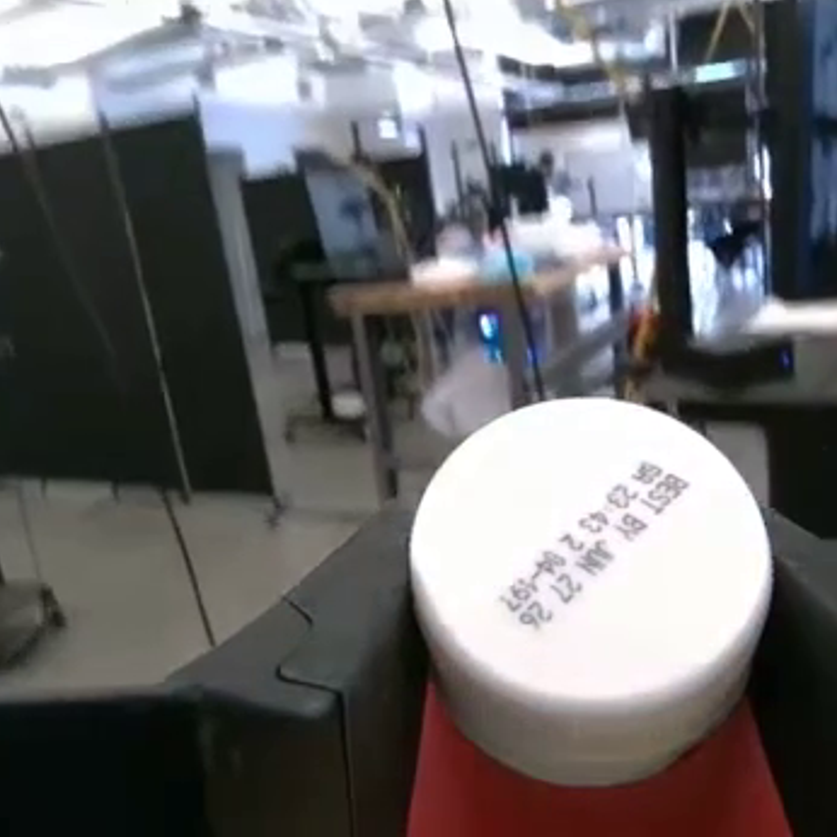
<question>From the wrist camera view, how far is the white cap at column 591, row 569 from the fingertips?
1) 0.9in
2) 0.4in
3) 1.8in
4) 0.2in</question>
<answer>1</answer>
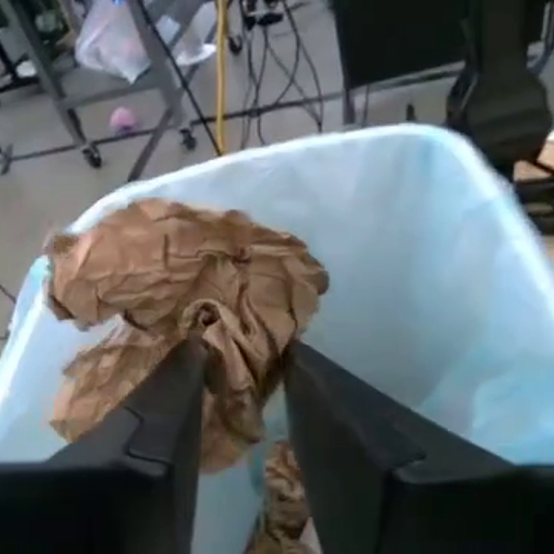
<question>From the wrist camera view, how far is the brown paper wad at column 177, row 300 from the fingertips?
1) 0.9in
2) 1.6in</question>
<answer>1</answer>
